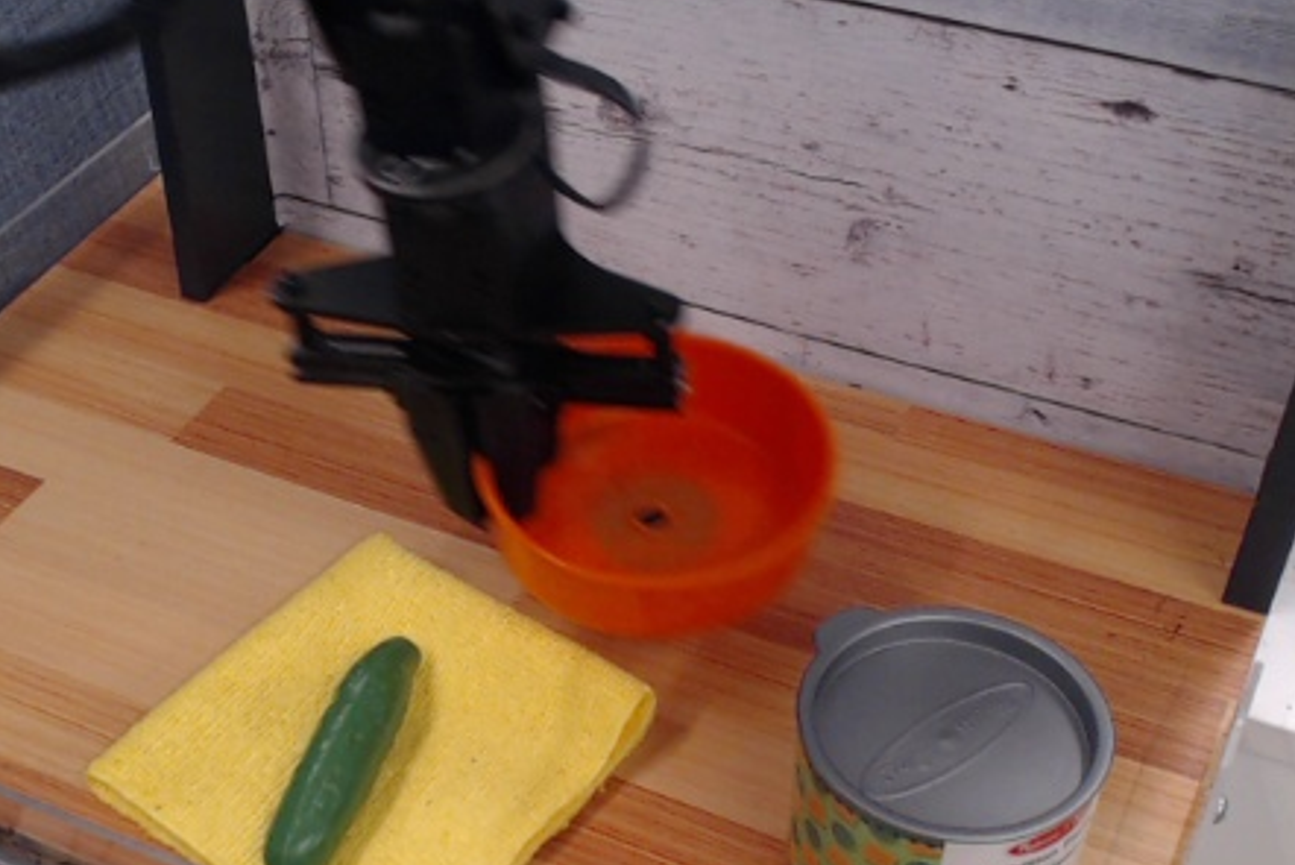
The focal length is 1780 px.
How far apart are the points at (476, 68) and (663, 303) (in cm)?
7.4
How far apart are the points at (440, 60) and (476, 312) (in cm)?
6.6
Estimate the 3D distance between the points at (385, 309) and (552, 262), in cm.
4.2
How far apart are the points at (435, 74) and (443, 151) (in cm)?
1.9
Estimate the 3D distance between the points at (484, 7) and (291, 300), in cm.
9.6
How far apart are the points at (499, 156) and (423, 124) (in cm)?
1.8
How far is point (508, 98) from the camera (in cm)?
39.4
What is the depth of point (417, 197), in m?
0.385
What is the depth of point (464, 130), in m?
0.380
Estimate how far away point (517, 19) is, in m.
0.369
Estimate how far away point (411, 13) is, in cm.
36.6
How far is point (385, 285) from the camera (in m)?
0.436
